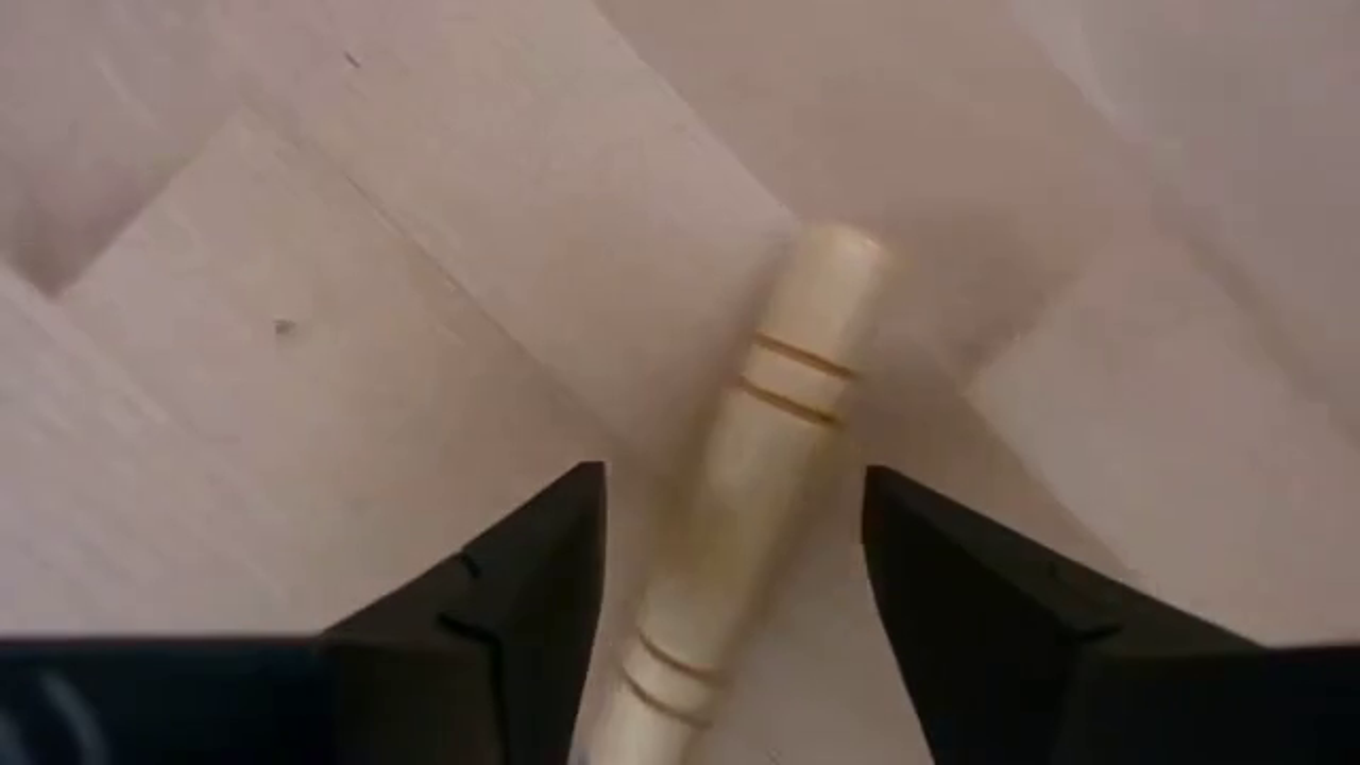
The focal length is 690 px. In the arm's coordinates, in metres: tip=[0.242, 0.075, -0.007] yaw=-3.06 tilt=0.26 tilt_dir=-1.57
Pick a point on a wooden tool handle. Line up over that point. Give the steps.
Wooden tool handle: pixel (776, 445)
Where the gripper would land: (745, 495)
Error right in the image: about 0.005 m
Error up in the image: about 0.009 m
Image right, in the arm's axes = (cos(yaw), sin(yaw)) = (cos(-3.06), sin(-3.06)) = (-0.997, -0.082)
Image up, in the arm's axes = (-sin(yaw), cos(yaw)) = (0.082, -0.997)
Move = error right * image right + error up * image up = 0.005 * (-0.997, -0.082) + 0.009 * (0.082, -0.997) = (-0.004, -0.009) m
New position = tip + move = (0.242, 0.075) + (-0.004, -0.009) = (0.238, 0.066) m
Distance to move = sqrt((-0.004)^2 + (-0.009)^2) = 0.010 m
Already lined up (within 0.02 m)? 0.010 < 0.02, so yes
